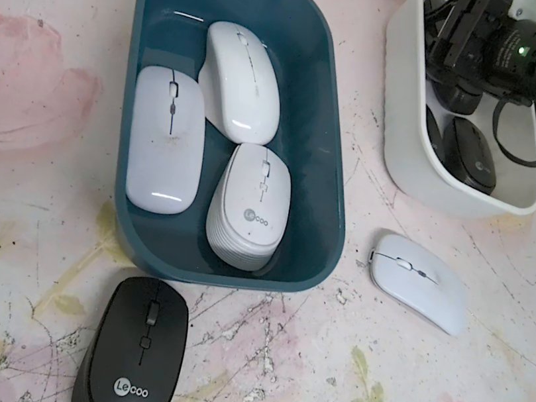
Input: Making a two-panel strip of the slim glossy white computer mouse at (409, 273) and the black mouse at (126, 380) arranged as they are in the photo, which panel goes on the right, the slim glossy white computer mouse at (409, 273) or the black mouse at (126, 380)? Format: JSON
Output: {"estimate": "the slim glossy white computer mouse"}
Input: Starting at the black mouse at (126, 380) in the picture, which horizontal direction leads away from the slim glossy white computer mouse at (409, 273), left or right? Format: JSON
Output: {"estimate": "left"}
